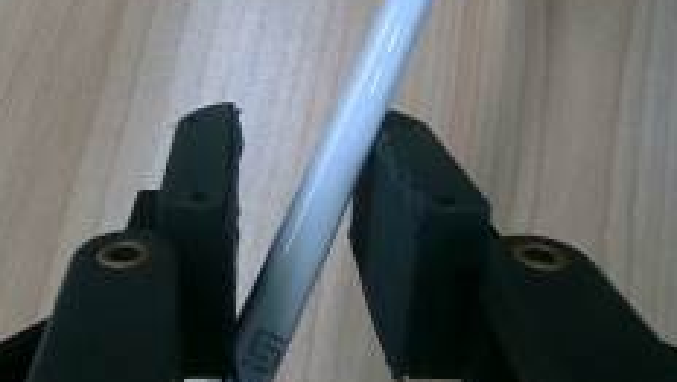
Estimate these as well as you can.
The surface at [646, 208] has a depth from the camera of 164 mm.
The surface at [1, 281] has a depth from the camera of 167 mm.
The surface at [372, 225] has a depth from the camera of 99 mm.
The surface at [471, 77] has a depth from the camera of 175 mm.
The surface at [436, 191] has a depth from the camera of 83 mm.
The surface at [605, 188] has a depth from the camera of 165 mm.
